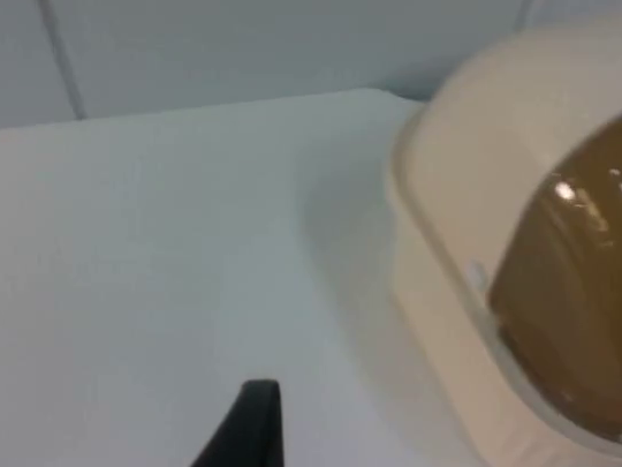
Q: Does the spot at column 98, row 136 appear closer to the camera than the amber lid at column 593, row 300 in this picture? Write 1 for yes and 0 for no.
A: 0
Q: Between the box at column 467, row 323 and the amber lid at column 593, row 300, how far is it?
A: 3.5 in.
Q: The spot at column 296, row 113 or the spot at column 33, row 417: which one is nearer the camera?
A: The spot at column 33, row 417.
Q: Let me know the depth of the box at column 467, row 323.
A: 16.1 in.
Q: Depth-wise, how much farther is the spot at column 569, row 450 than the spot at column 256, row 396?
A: 9.2 in.
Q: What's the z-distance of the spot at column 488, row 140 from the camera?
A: 14.3 in.
